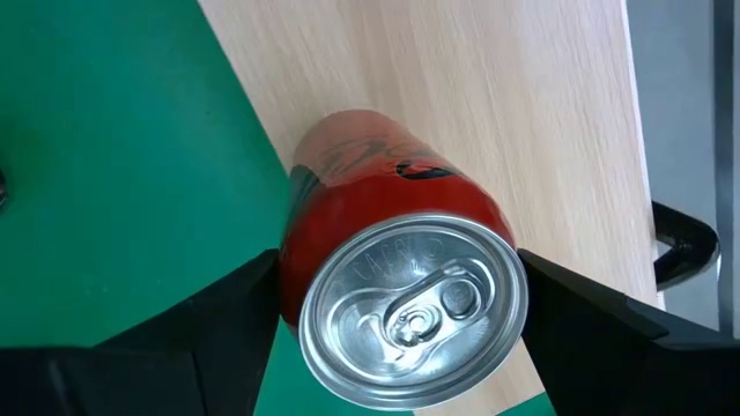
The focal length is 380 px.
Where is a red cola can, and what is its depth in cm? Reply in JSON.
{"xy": [405, 281], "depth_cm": 8.2}
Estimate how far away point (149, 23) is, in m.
0.201
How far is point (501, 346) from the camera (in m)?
0.090
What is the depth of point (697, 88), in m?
1.155
